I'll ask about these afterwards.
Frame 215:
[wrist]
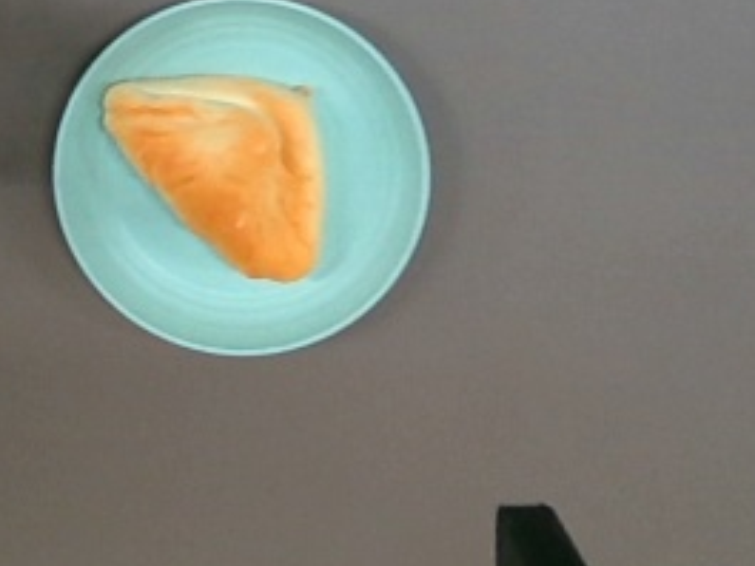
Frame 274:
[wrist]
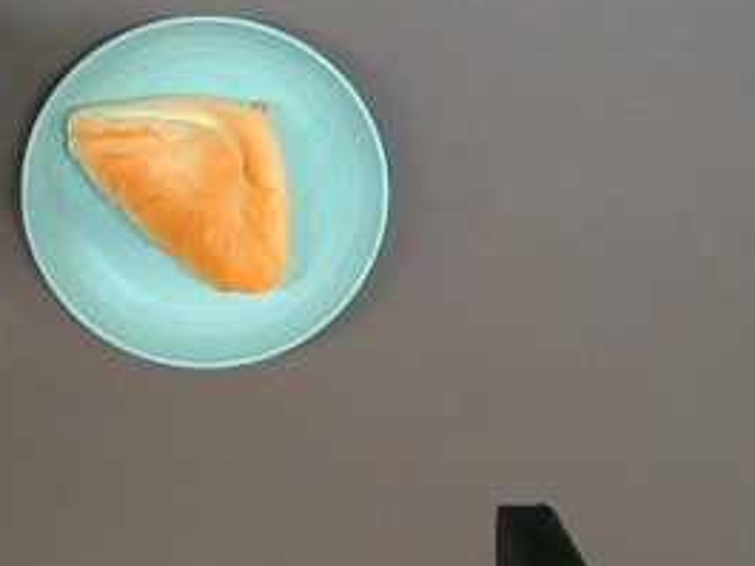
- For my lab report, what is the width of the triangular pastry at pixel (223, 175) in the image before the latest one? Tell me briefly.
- 93 millimeters wide.
